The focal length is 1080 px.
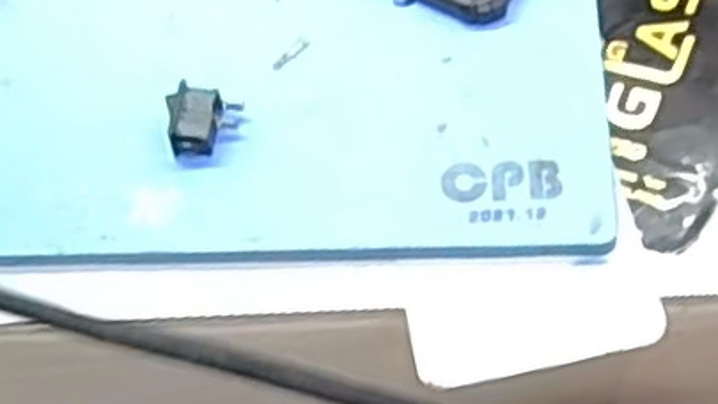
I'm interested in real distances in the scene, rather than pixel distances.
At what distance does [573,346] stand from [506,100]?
8.3 cm

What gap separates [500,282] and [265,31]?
0.401 feet

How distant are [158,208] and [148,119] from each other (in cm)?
3.4

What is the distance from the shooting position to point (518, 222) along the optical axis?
328 millimetres

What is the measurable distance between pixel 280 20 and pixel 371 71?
0.040 metres

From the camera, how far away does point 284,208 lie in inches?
13.45

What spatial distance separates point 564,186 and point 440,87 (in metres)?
0.054

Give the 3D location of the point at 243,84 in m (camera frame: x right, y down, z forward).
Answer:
(-0.038, -0.040, 0.363)

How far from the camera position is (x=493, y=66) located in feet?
1.161

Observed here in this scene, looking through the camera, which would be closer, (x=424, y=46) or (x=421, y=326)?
(x=421, y=326)

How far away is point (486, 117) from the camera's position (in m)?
0.345

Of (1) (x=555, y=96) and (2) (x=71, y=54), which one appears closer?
(1) (x=555, y=96)

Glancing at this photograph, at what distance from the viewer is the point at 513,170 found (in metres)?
0.334

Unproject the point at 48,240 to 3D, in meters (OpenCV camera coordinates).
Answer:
(-0.096, 0.011, 0.345)

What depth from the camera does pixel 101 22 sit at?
38.6 cm

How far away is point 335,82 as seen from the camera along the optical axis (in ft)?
1.180

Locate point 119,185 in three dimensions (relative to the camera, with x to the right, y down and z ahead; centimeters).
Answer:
(-7.6, -0.6, 35.3)

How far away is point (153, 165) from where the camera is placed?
13.97 inches

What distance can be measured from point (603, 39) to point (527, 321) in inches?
4.01

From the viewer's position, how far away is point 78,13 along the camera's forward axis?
389 mm
